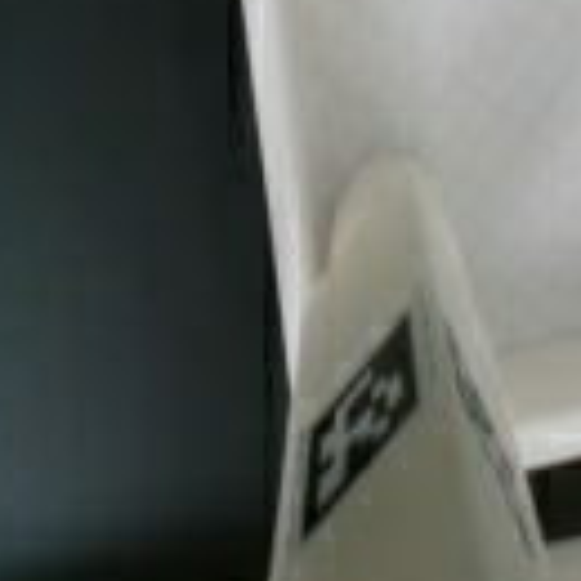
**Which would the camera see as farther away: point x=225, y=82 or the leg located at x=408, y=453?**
Point x=225, y=82 lies farther out.

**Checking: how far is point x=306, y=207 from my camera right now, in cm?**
It's roughly 17.0 cm from the lens.

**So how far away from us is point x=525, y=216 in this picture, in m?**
It's roughly 0.180 m from the lens.

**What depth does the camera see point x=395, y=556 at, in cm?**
Roughly 8.1 cm.

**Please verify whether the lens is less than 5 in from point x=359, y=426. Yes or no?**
yes

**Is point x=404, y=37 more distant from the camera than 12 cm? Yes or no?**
yes

